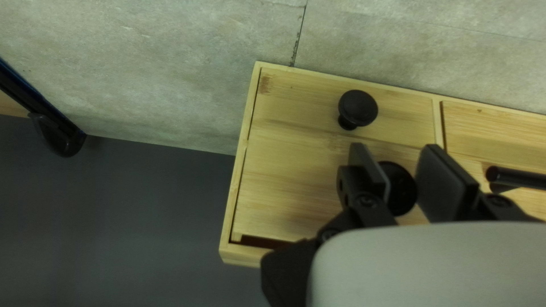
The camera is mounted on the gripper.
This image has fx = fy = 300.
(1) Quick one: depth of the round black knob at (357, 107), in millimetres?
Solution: 213mm.
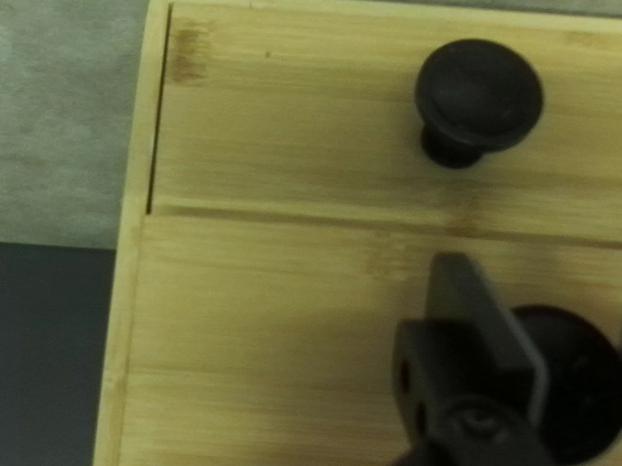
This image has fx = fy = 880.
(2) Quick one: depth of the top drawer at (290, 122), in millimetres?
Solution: 234mm.
